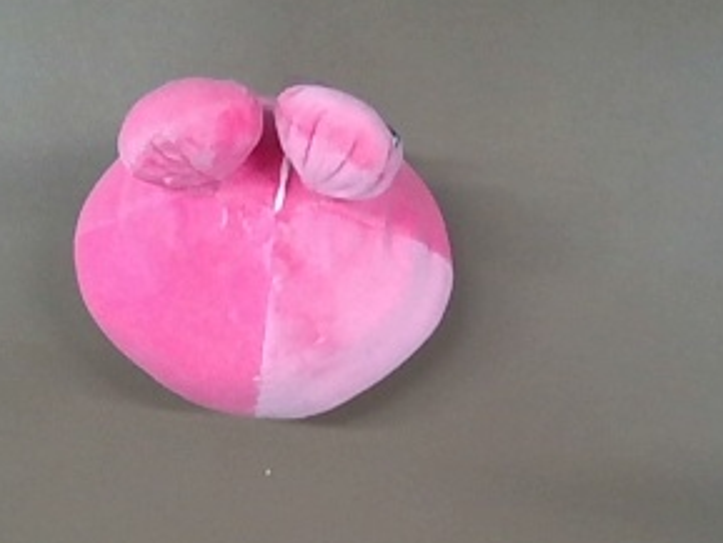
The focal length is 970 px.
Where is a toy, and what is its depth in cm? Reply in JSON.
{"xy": [258, 241], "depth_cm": 41.5}
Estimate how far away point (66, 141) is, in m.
0.547
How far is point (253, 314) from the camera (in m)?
0.425
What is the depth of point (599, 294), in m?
0.556
